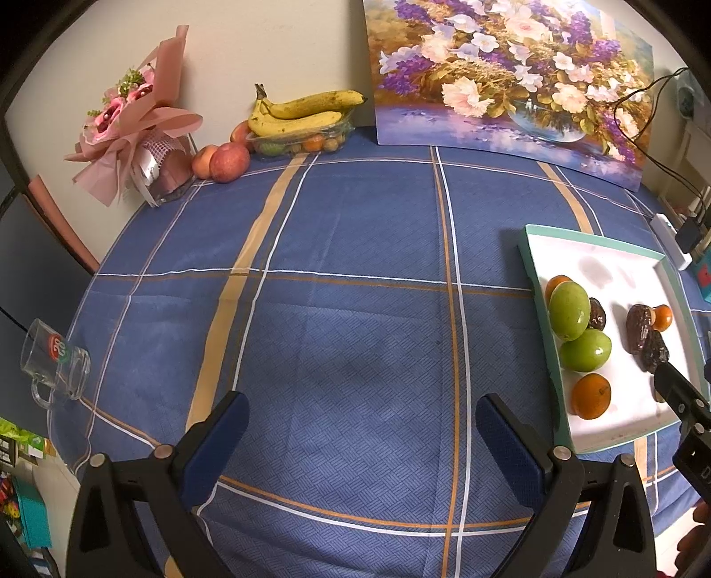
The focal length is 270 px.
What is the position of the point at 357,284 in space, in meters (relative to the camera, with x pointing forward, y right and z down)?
(0.258, -0.001, -0.027)

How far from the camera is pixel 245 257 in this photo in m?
0.295

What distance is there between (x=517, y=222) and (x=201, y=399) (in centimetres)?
39.5

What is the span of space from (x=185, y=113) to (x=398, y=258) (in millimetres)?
390

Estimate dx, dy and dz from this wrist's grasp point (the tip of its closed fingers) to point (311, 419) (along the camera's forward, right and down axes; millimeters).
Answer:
(69, -37, 48)

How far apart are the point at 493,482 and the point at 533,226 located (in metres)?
0.249

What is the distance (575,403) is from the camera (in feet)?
0.530

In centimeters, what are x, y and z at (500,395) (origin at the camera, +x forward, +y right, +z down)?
(19.1, 11.3, 6.6)

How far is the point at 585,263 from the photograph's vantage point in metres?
0.239

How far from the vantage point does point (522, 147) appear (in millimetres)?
347

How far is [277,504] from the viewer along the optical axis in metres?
0.164

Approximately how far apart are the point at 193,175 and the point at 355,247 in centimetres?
42.8

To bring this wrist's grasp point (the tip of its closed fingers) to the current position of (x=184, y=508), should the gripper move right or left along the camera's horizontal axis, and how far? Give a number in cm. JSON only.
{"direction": "left", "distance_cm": 4.2}

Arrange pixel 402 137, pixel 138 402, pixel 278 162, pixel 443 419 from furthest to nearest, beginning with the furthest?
pixel 278 162, pixel 402 137, pixel 138 402, pixel 443 419

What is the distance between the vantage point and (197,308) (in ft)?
0.873

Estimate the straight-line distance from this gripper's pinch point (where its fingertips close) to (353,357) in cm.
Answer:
9.2

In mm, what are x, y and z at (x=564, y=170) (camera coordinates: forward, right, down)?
(341, 373, -258)

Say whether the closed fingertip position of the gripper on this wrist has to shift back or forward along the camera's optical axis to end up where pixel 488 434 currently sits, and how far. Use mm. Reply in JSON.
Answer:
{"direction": "back", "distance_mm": 39}

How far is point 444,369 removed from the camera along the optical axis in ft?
0.683

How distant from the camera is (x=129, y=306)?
287 mm

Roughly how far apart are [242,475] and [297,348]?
0.122 m

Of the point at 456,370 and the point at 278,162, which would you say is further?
the point at 278,162

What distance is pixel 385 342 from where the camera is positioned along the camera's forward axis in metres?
0.226

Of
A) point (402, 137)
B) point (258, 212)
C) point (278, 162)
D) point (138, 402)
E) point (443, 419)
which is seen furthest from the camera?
point (278, 162)

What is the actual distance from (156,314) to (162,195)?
30.8cm

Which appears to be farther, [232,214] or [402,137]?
[402,137]

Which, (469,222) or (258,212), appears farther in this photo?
(258,212)
